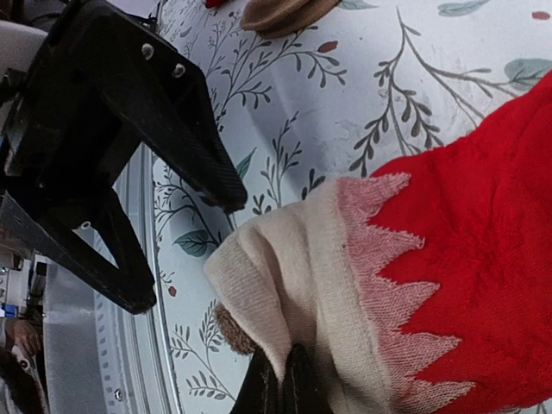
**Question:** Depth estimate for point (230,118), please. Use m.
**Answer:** The depth is 0.162 metres.

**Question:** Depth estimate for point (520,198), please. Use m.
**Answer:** The depth is 0.058 metres.

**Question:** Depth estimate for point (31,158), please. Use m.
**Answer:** The depth is 0.088 metres.

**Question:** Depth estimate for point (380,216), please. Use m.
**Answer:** The depth is 0.079 metres.

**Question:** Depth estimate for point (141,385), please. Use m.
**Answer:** The depth is 0.158 metres.

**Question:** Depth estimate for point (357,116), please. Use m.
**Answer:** The depth is 0.109 metres.

